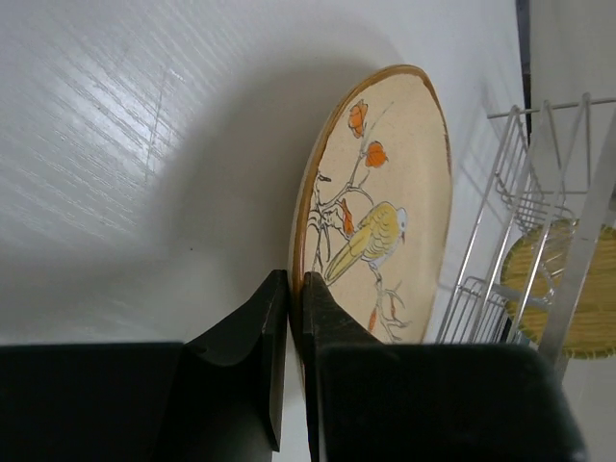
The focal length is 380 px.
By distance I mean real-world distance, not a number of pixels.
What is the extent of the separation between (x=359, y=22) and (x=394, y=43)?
36 mm

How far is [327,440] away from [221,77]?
136mm

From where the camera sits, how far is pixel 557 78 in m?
0.451

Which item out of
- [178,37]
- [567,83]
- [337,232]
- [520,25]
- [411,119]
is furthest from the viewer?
[567,83]

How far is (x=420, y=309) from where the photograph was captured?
27.8 centimetres

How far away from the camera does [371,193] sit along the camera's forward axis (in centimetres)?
20.4

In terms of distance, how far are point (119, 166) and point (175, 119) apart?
0.025 m

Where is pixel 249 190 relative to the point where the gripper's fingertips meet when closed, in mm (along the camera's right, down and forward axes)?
(-20, -36, 11)

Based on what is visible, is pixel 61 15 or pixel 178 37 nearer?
pixel 61 15

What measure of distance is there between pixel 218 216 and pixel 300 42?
0.273 feet

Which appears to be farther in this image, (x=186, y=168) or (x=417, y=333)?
(x=417, y=333)

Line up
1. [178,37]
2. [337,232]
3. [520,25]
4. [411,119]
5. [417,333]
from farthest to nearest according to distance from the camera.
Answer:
1. [520,25]
2. [417,333]
3. [411,119]
4. [337,232]
5. [178,37]

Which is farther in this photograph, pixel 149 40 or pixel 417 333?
pixel 417 333

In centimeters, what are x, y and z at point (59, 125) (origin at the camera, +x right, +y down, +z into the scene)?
(-7.0, -3.1, 10.3)

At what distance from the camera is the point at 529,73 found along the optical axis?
0.459 m

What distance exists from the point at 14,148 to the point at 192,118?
0.053 m

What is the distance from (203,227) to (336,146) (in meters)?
0.066

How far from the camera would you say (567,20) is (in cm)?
38.8

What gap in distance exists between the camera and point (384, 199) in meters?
0.217

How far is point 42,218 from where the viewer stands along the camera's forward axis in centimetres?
10.6

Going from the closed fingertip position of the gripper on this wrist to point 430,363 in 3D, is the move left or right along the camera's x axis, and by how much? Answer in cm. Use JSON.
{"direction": "right", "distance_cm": 1.6}

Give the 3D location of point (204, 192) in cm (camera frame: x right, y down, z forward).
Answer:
(-4.1, -1.7, 14.4)

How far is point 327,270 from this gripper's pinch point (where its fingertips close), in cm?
3.2

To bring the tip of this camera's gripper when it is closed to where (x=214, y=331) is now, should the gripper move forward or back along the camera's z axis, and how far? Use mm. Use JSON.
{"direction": "back", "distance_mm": 64}

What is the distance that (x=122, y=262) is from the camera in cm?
12.6

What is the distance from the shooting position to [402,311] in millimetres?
262

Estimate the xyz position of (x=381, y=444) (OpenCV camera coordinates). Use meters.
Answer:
(0.006, 0.016, 0.029)
